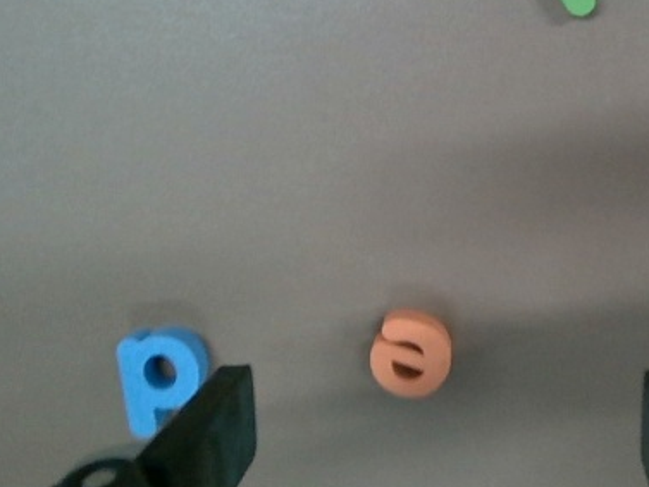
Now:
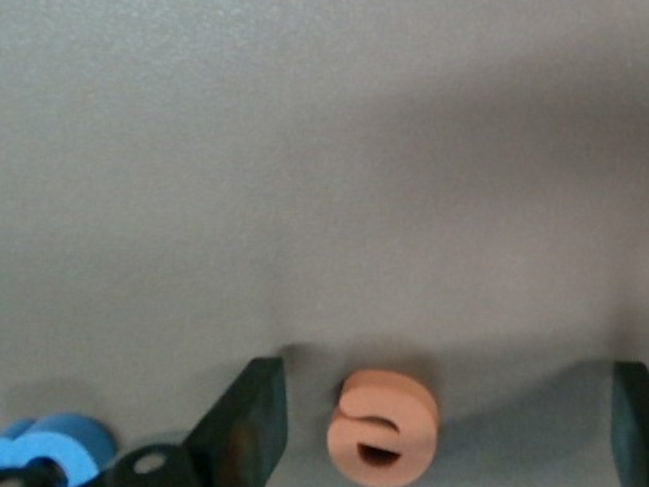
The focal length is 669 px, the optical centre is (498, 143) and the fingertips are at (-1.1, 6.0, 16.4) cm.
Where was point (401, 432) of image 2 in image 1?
[425, 355]
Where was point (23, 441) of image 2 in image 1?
[147, 342]
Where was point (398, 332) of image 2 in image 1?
[428, 283]
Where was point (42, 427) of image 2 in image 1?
[160, 333]
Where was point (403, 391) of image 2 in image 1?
[429, 325]
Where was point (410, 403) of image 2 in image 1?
[433, 334]
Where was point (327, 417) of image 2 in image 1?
[371, 341]
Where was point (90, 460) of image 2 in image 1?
[194, 361]
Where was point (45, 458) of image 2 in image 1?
[160, 357]
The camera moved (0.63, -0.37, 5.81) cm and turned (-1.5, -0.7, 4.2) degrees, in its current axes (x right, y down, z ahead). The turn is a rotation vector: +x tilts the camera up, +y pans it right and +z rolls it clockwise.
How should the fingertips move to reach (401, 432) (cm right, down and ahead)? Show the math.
Match in image 1: (425, 355)
Lens distortion: small
Without the rotation = (425, 355) rotated by (1.5, 0.7, -4.2) degrees = (449, 340)
Parallax in y = 340 - 432 = -92 px
Pixels from centre = 340 - 143 = 197 px
Depth = (focal length · move down - pixels from centre · move ahead) / parallax = (669 · (-0.37) - 197 · 5.81) / (-92) = (-247.53 - 1144.57) / (-92) = -1392.1 / (-92) = 15.1 cm
Right of the camera = (x - centre x) · depth / focal length = (401 - 498) · 15.1 / 669 = -2.2 cm
Down from the camera = (y - centre y) · depth / focal length = (432 - 143) · 15.1 / 669 = 6.5 cm
Offset = (right, down, depth) - fingertips = (-2.2, 6.5, 15.1) - (-1.1, 6.0, 16.4) = (-1.1, 0.5, -1.3) cm
Is that point where the fingertips would close? yes
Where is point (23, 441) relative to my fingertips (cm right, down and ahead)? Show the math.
Match in image 1: (147, 342)
Lens distortion: small
Without the rotation = (147, 342) rotated by (1.5, 0.7, -4.2) degrees = (175, 346)
Parallax in x = 175 - 23 = 152 px
Pixels from centre = 175 - 498 = -323 px
Depth = (focal length · move right - pixels from centre · move ahead) / parallax = (669 · 0.63 - (-323) · 5.81) / 152 = (421.47 - (-1876.63)) / 152 = 2298.1 / 152 = 15.1 cm
Right of the camera ≈ -10.9 cm
Down from the camera ≈ 6.8 cm
Offset = (right, down, depth) - fingertips = (-10.9, 6.8, 15.1) - (-1.1, 6.0, 16.4) = (-9.8, 0.8, -1.3) cm
Is that point where the fingertips would close? no
